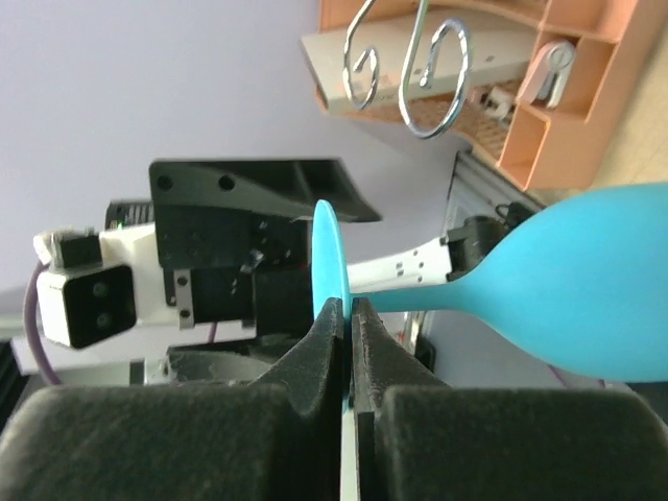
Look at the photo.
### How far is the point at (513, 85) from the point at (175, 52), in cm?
47.4 centimetres.

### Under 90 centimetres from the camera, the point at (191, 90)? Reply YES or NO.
YES.

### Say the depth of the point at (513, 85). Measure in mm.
602 millimetres.

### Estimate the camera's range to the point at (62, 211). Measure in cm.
74.1 centimetres.

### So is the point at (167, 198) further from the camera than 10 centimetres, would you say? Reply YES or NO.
YES.

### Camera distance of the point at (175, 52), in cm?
65.9 centimetres.

